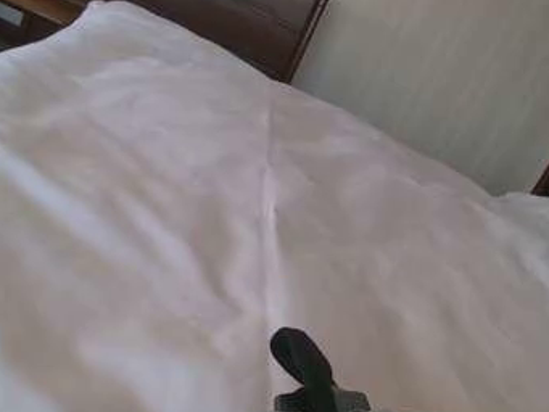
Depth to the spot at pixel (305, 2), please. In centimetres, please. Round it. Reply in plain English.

Somewhere near 274 centimeters.

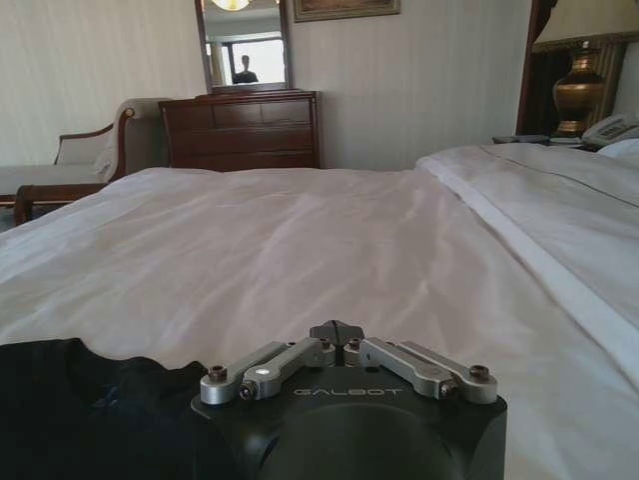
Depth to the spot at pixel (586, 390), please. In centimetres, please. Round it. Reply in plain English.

Somewhere near 34 centimeters.

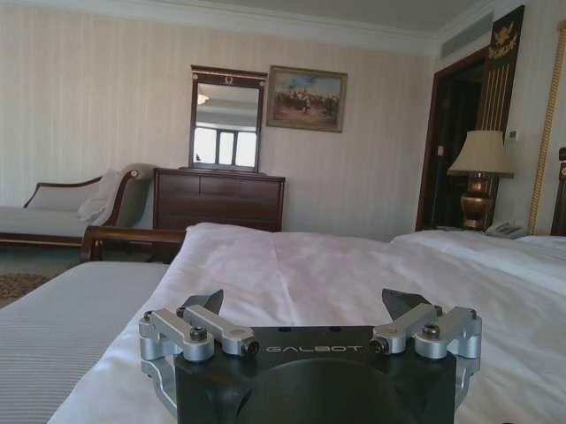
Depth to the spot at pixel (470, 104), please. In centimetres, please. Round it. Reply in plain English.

Somewhere near 349 centimeters.

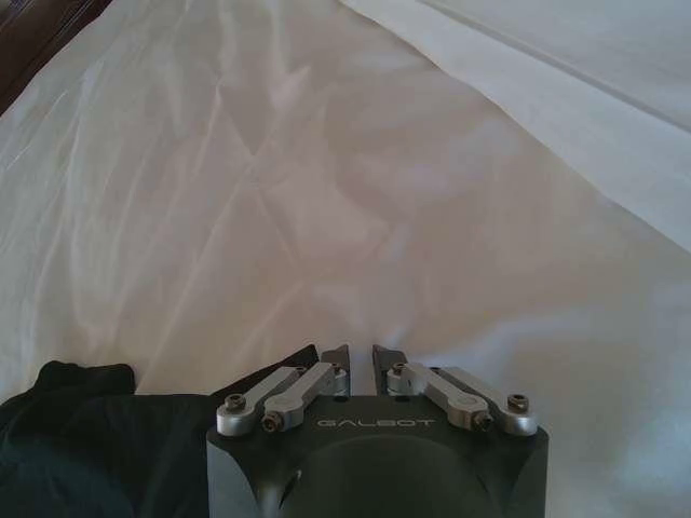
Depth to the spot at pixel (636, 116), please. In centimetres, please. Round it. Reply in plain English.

Somewhere near 16 centimeters.

